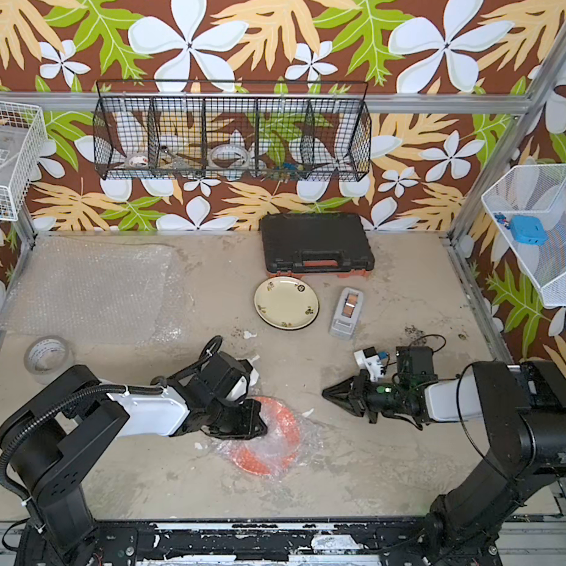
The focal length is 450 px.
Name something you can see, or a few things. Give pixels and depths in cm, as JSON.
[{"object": "black base rail", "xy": [404, 548], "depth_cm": 75.5}, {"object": "black tool case", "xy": [293, 243], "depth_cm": 117.8}, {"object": "grey tape dispenser", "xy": [343, 324], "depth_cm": 101.5}, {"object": "black wire basket", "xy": [158, 130], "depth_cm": 100.0}, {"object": "blue small object", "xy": [527, 230], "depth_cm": 86.8}]
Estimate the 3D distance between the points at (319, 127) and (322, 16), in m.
0.218
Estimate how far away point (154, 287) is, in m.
1.074
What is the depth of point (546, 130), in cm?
93.2
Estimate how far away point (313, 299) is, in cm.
106.6
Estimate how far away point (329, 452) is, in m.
0.867
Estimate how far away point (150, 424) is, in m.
0.590
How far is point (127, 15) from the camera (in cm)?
83.0
